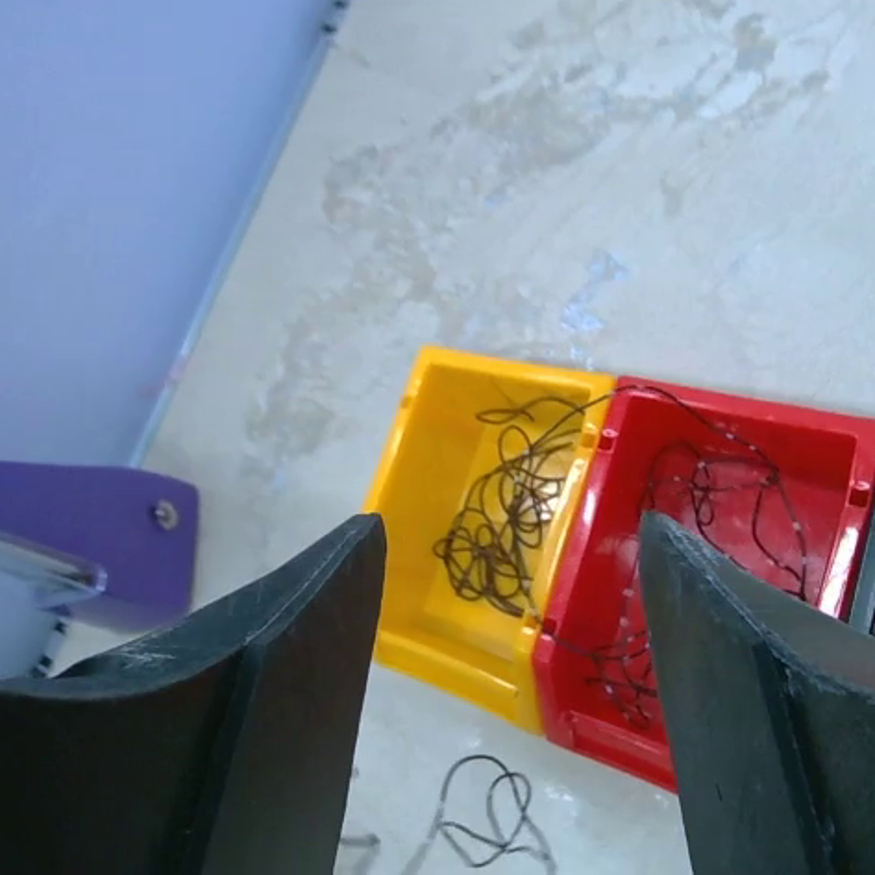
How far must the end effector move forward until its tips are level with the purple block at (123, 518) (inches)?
About 8 inches
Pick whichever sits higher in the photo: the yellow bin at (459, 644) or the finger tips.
The finger tips
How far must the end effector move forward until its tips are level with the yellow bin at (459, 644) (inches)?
About 4 inches
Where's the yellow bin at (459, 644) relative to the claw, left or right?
Left
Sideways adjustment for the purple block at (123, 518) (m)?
Left 0.27 meters
